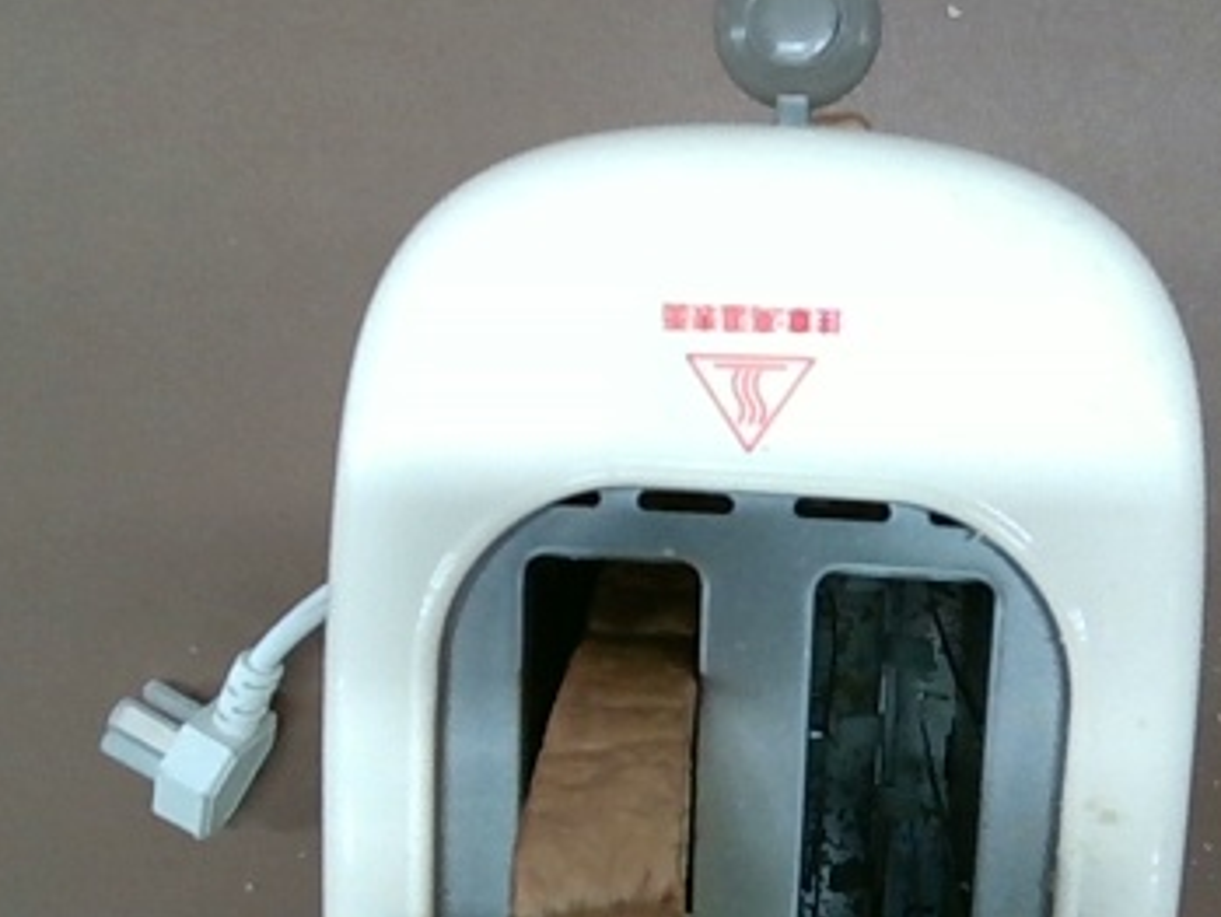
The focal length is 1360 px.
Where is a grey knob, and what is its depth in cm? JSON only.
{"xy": [795, 5], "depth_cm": 19.2}
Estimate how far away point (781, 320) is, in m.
0.181
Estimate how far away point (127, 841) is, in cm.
36.9
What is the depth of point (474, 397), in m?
0.184
